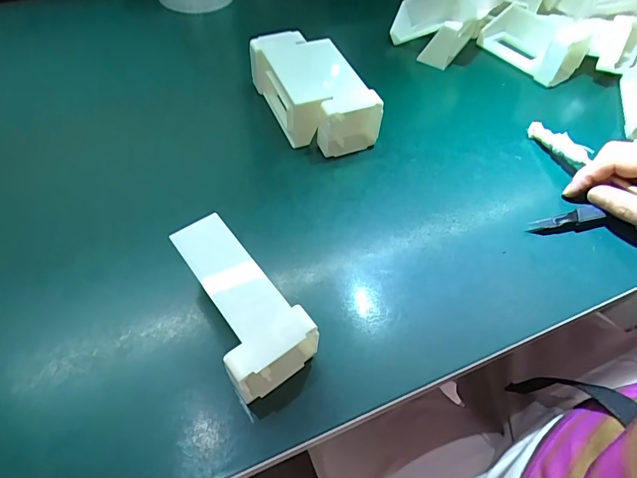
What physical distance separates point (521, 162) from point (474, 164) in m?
0.05

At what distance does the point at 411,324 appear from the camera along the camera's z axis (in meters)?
0.30

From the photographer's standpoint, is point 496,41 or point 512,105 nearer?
point 512,105

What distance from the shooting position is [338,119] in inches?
14.18

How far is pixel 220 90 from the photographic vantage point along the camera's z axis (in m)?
0.64

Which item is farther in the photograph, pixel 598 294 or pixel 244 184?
pixel 244 184

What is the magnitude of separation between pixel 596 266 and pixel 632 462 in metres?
0.14

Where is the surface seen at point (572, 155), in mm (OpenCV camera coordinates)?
(232, -76, 382)

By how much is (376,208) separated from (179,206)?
0.61 metres

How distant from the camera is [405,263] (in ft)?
1.08

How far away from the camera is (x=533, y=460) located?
1.084 feet

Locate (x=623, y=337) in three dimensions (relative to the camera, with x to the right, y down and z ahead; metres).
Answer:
(0.341, 0.110, 0.467)

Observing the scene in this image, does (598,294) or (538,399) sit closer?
(598,294)

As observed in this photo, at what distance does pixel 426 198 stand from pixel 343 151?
8.8 centimetres

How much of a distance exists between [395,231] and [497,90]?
0.25 meters

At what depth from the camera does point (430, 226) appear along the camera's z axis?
1.139 ft

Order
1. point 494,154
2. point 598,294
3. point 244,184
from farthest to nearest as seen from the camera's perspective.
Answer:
point 244,184, point 494,154, point 598,294

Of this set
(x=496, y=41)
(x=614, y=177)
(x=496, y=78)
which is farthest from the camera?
(x=496, y=41)

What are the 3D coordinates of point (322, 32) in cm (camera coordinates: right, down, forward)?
(0.6, -30.6, 62.1)

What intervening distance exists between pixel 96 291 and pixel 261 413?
2.700ft

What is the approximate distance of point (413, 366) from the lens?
0.28 m

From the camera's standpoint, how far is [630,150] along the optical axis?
350 millimetres

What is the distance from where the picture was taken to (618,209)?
1.127 ft
